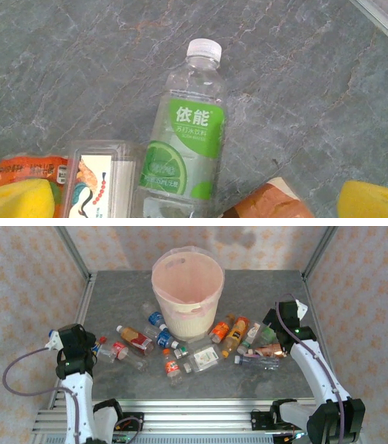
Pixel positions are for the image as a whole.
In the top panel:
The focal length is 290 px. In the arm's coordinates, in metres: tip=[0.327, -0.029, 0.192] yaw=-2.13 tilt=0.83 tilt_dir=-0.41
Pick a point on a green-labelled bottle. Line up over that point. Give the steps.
Green-labelled bottle: at (184, 139)
Spot straight below the gripper: (227, 195)
Error right in the picture ≈ -0.028 m
Error up in the picture ≈ 0.039 m
Picture right, in the arm's axes = (cos(yaw), sin(yaw)) = (cos(-2.13), sin(-2.13)) = (-0.531, -0.848)
Picture up, in the arm's axes = (-sin(yaw), cos(yaw)) = (0.848, -0.531)
Move = error right × picture right + error up × picture up = -0.028 × (-0.531, -0.848) + 0.039 × (0.848, -0.531) = (0.048, 0.003) m
Target = tip + move = (0.327, -0.029) + (0.048, 0.003) = (0.375, -0.026) m
Distance to move = √(0.048² + 0.003²) = 0.048 m
Lined up before the move (within 0.02 m)? 0.048 ≥ 0.02, so no
